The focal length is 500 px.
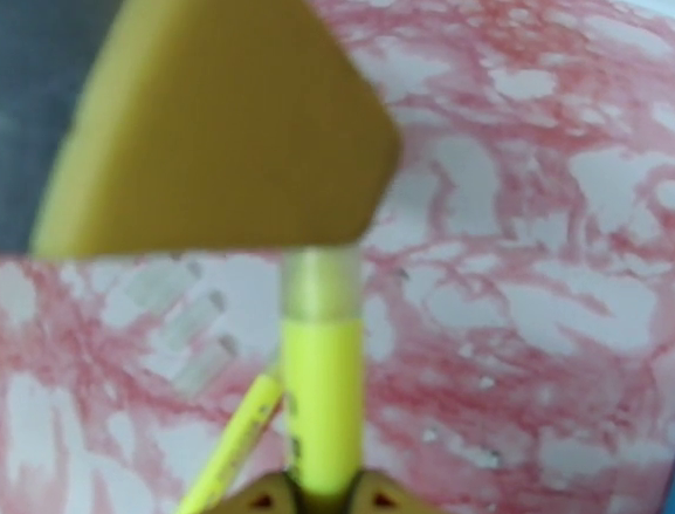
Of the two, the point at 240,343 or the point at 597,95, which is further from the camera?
the point at 597,95

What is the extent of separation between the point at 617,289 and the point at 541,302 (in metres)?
0.045

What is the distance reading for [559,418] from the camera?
7.89 inches

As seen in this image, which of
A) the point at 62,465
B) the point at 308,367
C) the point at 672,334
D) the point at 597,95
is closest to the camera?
the point at 308,367

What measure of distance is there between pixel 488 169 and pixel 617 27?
0.214 m

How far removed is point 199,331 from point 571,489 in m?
0.214

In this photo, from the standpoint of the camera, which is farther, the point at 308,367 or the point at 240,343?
the point at 240,343

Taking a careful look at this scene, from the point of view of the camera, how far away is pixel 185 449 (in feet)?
0.767

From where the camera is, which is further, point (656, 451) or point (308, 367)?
point (656, 451)

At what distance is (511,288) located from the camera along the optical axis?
9.46 inches

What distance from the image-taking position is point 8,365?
29.0 cm

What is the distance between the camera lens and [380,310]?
0.824ft

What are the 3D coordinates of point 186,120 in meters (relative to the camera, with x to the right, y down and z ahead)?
(-0.014, -0.013, 0.042)

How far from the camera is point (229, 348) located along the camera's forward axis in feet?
0.850

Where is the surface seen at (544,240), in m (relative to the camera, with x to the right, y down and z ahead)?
(0.113, -0.009, 0.250)

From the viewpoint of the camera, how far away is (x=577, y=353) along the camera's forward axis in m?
0.214

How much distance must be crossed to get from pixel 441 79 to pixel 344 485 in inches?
12.28

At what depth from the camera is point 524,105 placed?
30.4cm

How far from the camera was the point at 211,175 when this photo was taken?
46mm

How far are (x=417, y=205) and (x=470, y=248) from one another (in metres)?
0.043

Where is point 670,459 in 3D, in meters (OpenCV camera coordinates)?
(0.160, 0.096, 0.173)

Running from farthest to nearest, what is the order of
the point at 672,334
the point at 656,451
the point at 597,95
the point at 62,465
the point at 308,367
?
the point at 597,95, the point at 62,465, the point at 672,334, the point at 656,451, the point at 308,367

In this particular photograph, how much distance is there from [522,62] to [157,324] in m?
0.314
